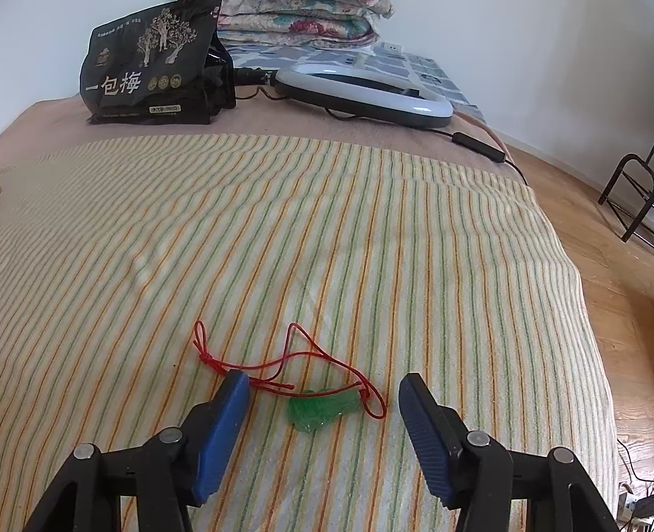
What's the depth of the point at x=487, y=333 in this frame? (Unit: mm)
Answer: 148
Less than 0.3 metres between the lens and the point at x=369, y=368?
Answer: yes
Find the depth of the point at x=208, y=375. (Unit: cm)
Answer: 12.0
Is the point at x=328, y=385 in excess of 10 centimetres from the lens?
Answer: yes
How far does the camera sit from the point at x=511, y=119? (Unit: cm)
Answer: 128.3
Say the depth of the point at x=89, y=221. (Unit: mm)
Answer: 175
